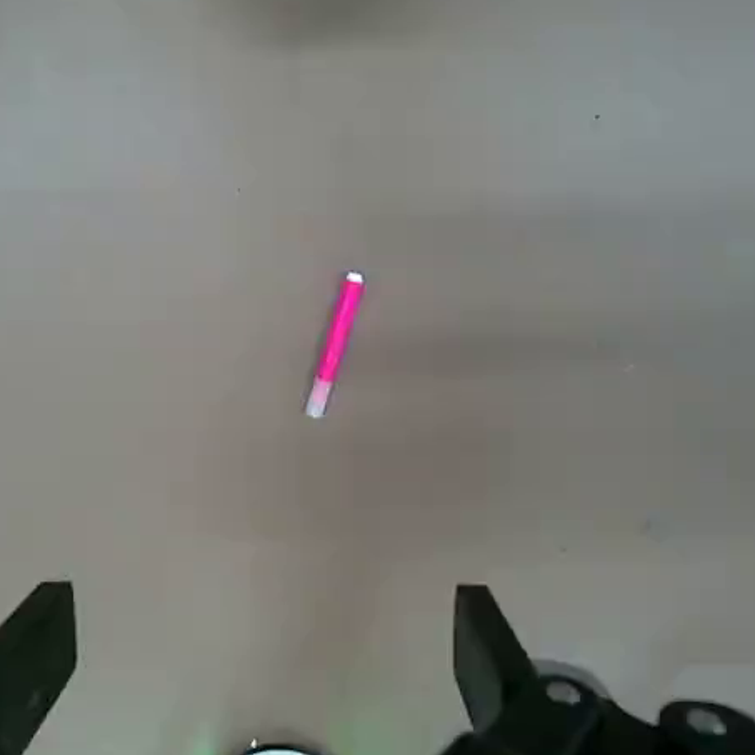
**Question:** Lateral shift needed to align the end effector with the pink marker at 350,299? Give it in mm. Format: JSON Use signs: + is right.
**Answer:** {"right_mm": 42}

**Question:** Going 800 mm along the direction the fingers point: short of the pink marker at 350,299 still? Format: JSON
**Answer:** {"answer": false}

**Question:** Vertical misalignment, gripper frame, to the pink marker at 350,299: how much and which way? Give it in mm. Format: JSON Use signs: + is down.
**Answer:** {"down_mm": -72}

